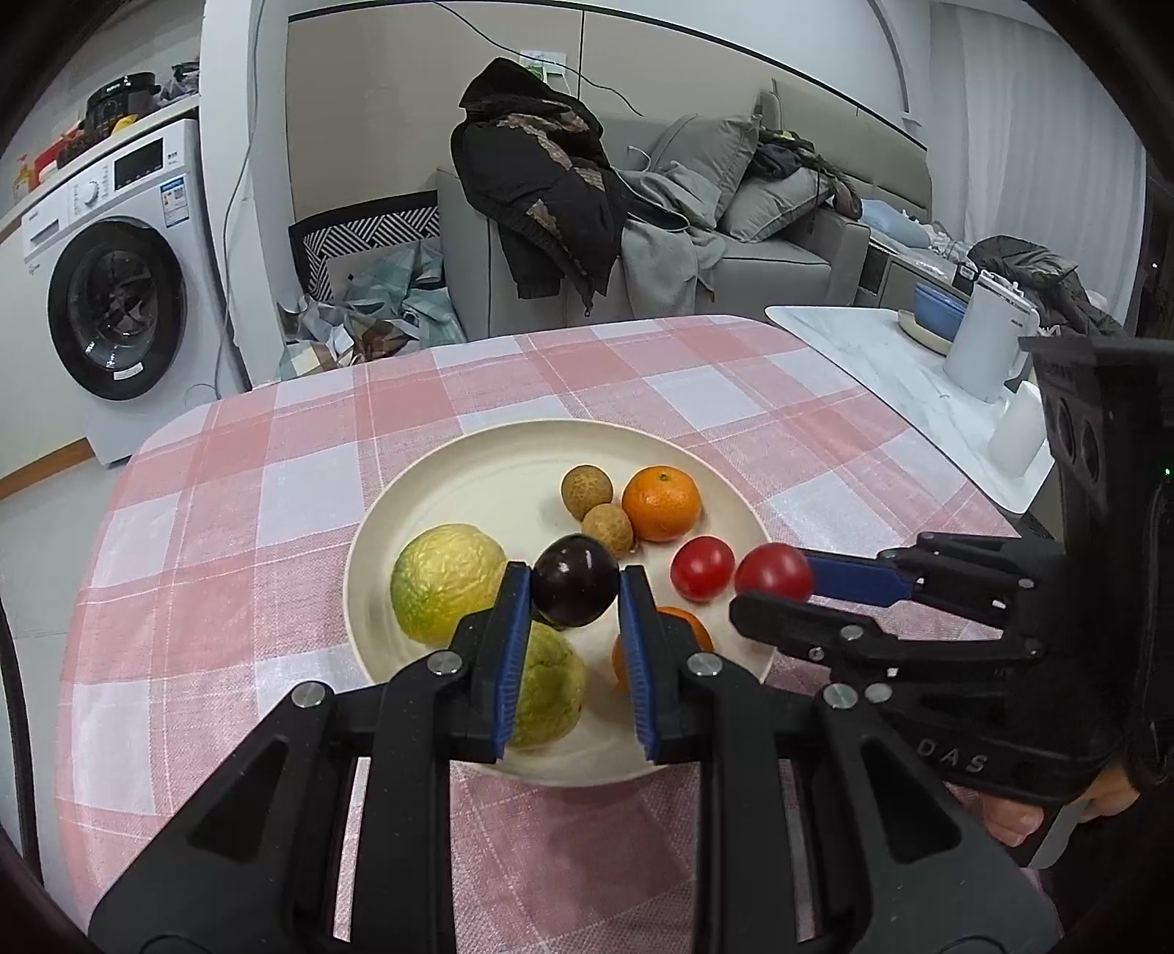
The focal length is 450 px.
If the robot picked up the cream oval plate near (499, 478), would it need to carry it left or right to reach the small red tomato near (703, 564)?
Answer:
right
With an aperture of 4 cm, is the gripper wide enough for the dark round fruit near (577, 574)?
Answer:
yes
The dark round fruit near (577, 574) is staying where it is; to get the small red tomato near (703, 564) there, must it go farther from the camera or closer to it?
Answer:
closer
Relative to the camera, is the dark round fruit near (577, 574) closer or farther than the cream oval plate near (499, 478)?
Answer:
closer
Does the small red tomato near (703, 564) have a width smaller than 2 cm?
Answer:
no
